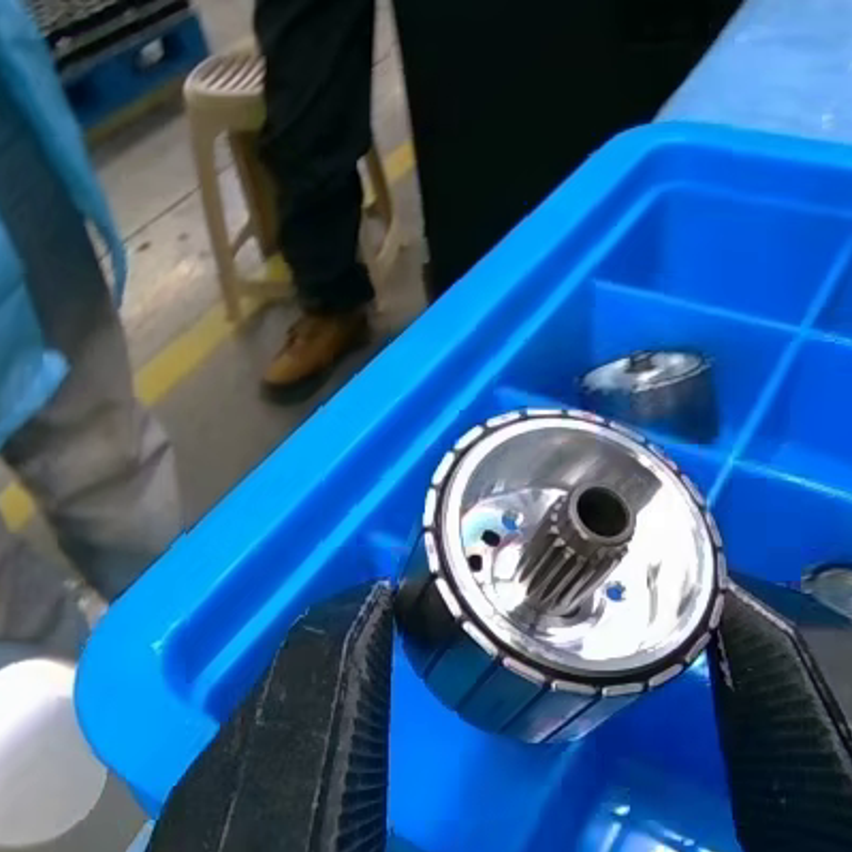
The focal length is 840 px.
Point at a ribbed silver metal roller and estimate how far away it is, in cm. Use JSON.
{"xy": [560, 588], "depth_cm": 8.9}
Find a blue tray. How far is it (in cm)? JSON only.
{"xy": [761, 250], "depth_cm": 23.4}
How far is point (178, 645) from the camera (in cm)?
12.7
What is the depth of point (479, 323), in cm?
18.1
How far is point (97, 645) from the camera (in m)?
0.124
